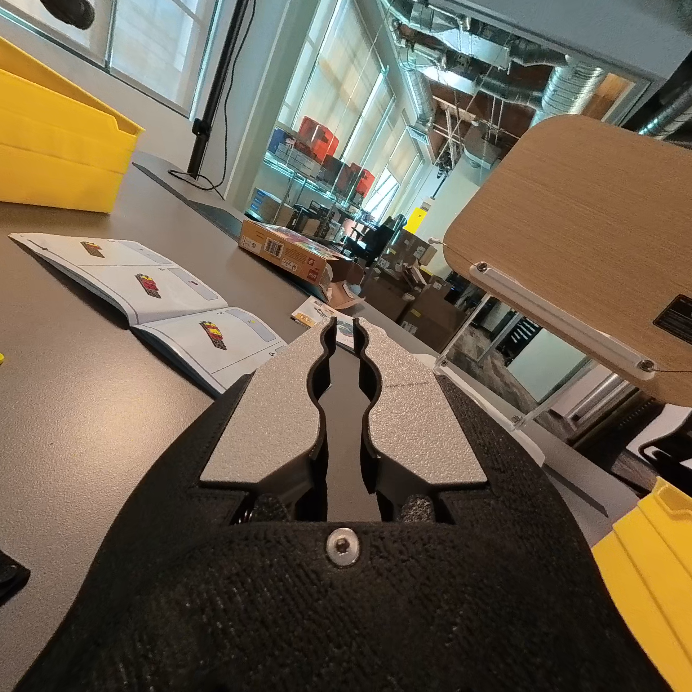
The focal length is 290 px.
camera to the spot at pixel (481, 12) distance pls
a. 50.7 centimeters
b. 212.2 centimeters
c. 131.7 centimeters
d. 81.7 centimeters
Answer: b
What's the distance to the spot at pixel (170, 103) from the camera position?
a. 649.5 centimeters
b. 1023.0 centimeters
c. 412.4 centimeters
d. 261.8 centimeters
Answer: d
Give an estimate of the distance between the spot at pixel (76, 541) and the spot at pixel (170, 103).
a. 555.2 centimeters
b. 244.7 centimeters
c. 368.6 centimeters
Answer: c
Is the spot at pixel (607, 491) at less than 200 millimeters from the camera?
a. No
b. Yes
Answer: a
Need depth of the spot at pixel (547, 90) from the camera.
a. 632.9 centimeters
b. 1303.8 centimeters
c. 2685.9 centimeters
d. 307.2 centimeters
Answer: d
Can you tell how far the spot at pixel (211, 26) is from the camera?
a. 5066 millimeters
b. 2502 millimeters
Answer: b
